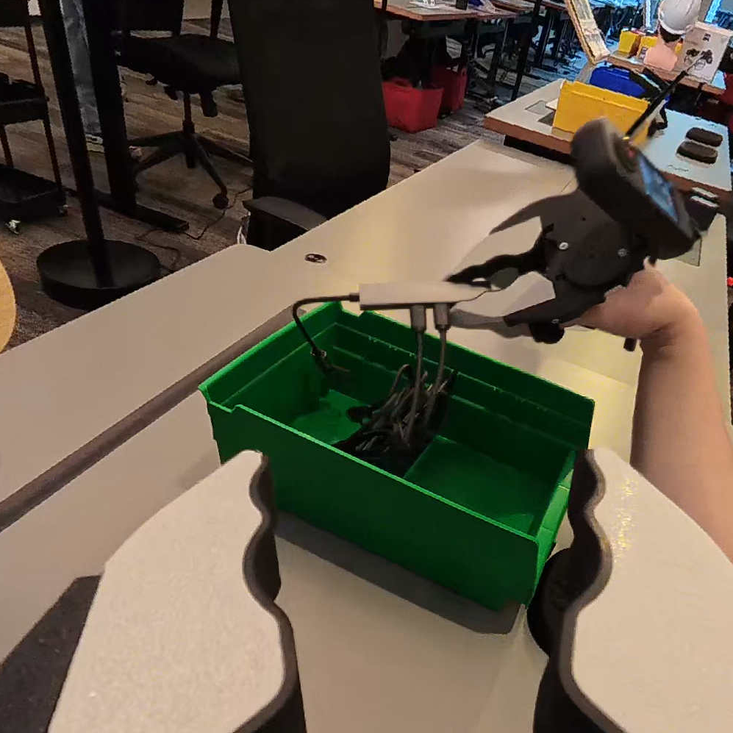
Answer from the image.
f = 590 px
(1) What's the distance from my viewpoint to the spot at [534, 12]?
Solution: ~562.6cm
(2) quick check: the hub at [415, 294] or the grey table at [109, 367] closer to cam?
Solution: the hub
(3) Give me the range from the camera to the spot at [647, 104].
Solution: ~200.2cm
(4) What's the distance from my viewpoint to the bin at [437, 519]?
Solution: ~41.3cm
